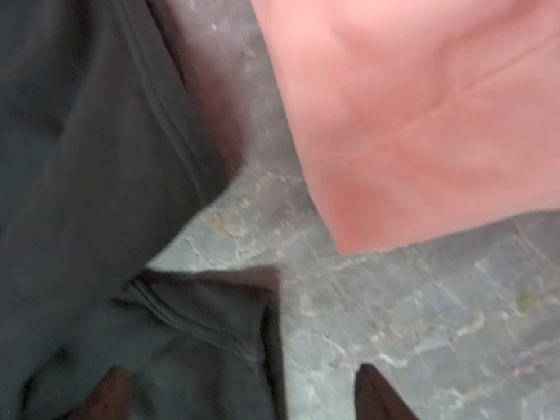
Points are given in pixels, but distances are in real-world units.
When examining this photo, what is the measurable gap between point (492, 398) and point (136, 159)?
191mm

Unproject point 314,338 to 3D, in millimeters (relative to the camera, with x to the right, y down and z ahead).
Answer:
(15, 58, 194)

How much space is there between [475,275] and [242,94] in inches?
5.58

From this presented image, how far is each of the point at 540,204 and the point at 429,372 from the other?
0.269 feet

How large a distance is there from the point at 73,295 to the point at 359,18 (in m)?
0.18

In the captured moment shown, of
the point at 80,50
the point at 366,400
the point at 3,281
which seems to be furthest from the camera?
the point at 80,50

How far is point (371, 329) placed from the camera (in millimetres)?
191

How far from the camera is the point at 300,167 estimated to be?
20.2 cm

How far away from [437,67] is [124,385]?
154mm

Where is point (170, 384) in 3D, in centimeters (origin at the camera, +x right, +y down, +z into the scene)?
(-5.6, 8.1, 19.1)

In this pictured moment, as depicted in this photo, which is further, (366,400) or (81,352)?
(81,352)

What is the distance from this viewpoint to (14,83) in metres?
0.20

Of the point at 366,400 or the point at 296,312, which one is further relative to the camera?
the point at 296,312

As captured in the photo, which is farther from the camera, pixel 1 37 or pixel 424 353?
pixel 1 37

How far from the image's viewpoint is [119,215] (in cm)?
18.6

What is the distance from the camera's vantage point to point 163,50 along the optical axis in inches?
7.84

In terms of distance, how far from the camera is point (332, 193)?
169mm

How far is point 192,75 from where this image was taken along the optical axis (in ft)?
0.71

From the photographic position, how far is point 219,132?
21.1 cm

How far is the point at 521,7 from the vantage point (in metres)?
0.15

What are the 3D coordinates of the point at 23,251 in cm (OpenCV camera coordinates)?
(-13.2, 2.0, 18.2)

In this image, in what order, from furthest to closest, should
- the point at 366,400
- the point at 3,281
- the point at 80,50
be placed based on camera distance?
the point at 80,50 > the point at 3,281 > the point at 366,400

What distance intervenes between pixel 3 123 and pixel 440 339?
0.833 ft
